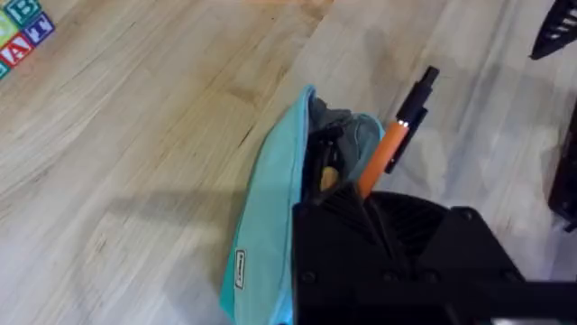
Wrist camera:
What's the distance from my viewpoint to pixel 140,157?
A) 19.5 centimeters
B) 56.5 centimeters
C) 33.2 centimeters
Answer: C) 33.2 centimeters
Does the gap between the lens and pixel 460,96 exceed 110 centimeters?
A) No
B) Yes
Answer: A) No
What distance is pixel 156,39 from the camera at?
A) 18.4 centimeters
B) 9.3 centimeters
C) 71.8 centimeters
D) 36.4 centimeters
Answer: D) 36.4 centimeters
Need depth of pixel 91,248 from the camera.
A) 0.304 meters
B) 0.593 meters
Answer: A) 0.304 meters
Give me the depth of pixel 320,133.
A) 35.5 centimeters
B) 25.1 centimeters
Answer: A) 35.5 centimeters
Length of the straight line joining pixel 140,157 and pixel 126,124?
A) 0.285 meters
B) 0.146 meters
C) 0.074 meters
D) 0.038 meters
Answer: D) 0.038 meters
